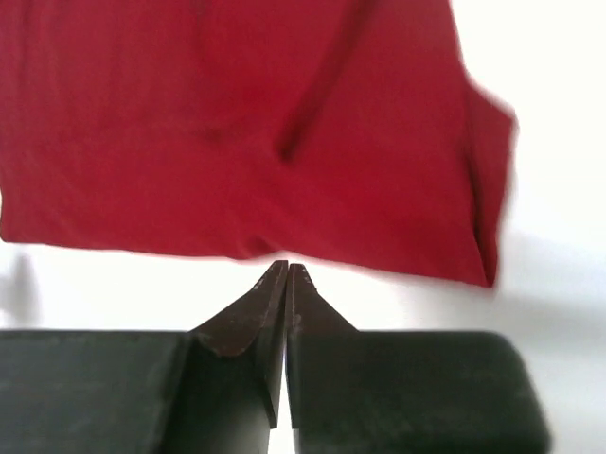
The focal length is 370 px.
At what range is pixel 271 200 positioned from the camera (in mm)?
273

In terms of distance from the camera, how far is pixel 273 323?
0.285 ft

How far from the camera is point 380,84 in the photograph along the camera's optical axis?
0.22 metres

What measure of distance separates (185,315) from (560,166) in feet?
1.03

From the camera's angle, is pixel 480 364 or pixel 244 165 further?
pixel 244 165

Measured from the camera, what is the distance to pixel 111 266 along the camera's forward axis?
0.41 meters

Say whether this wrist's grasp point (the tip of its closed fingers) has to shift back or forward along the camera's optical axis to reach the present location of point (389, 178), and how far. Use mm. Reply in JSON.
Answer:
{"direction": "forward", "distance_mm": 75}

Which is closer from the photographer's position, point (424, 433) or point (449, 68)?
point (424, 433)

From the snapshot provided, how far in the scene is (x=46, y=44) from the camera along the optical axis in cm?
40.0

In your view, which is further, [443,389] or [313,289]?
[313,289]

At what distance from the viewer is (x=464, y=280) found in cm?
21.2

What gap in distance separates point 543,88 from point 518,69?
0.051 feet

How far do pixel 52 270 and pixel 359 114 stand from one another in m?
0.46

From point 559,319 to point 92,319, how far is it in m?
0.47

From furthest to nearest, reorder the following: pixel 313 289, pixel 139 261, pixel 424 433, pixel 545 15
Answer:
pixel 139 261
pixel 545 15
pixel 313 289
pixel 424 433

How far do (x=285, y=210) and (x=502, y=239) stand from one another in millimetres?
140

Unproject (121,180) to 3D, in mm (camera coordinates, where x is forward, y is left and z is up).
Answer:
(367, 181, 52)

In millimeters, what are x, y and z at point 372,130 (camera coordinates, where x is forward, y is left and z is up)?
(225, -42, 62)

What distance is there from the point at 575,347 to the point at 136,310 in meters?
0.38

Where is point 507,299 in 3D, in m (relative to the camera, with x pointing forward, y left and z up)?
(0.202, -0.112, -0.037)

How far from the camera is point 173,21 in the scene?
29.7 cm

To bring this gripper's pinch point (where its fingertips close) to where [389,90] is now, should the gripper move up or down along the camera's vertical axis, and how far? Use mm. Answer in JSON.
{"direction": "up", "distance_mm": 99}

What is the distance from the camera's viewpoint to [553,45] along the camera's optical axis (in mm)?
174

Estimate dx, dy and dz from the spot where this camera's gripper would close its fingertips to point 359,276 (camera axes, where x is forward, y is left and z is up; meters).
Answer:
(0.097, -0.043, -0.013)

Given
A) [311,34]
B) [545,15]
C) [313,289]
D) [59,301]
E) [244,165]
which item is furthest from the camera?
[59,301]

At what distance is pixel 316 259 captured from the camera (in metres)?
0.26

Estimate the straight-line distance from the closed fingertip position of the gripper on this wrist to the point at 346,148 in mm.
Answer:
117
